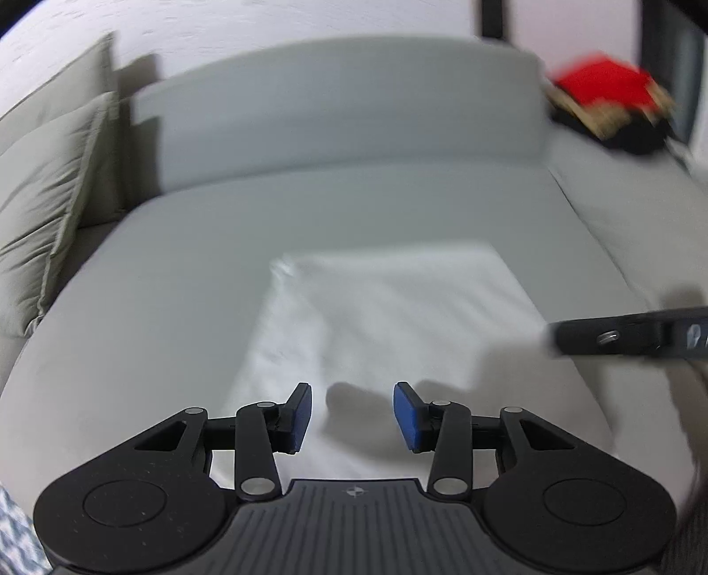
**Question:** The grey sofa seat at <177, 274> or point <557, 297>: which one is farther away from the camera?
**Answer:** The grey sofa seat at <177, 274>

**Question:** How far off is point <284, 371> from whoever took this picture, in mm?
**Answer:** 230 millimeters

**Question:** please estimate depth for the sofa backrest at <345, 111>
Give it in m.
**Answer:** 0.486 meters

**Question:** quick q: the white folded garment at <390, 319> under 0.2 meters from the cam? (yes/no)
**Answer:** No

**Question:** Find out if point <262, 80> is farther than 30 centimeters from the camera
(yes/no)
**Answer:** Yes

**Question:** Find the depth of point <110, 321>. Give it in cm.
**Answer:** 29.2 centimeters

